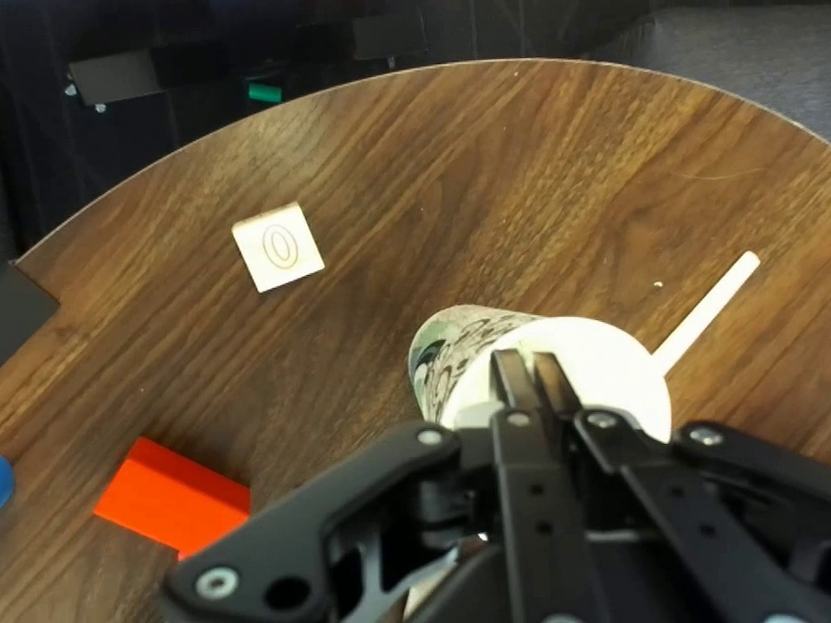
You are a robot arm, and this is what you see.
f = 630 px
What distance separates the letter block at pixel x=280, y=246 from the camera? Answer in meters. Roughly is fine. 0.28 meters
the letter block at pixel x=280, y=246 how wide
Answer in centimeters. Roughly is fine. 3 centimeters
